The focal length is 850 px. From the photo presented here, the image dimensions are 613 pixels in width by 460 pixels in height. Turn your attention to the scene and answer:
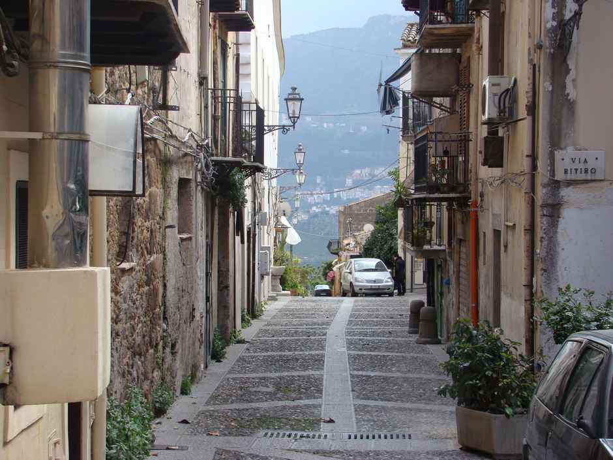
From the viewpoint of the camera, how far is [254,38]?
77.6 feet

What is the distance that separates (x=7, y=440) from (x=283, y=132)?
21.6 m

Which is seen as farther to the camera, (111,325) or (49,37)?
(111,325)

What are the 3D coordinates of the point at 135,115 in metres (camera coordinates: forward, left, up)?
(4.96, 1.00, 0.67)

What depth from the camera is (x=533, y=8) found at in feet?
34.4

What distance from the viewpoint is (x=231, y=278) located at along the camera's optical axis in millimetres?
17625

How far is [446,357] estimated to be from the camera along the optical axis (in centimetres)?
1561

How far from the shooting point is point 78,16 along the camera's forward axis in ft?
12.9

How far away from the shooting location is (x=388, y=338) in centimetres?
1850

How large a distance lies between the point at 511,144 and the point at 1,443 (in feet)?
29.4

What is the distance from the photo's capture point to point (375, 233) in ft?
144

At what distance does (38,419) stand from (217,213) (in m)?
11.8

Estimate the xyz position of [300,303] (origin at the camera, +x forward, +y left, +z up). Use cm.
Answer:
(2958, 19, -255)

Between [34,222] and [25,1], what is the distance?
4.67 ft

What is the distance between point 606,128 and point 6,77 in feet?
24.3

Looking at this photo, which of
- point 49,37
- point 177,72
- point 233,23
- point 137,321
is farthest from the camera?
point 233,23

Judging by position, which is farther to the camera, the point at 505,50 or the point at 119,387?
the point at 505,50

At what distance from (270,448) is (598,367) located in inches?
183

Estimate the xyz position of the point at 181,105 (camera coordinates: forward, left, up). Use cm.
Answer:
(1171, 173, 172)

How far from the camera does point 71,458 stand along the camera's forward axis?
595 cm

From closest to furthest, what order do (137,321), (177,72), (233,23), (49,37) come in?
(49,37), (137,321), (177,72), (233,23)

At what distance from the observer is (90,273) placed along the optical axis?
3.69 m

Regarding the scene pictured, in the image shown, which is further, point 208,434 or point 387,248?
point 387,248
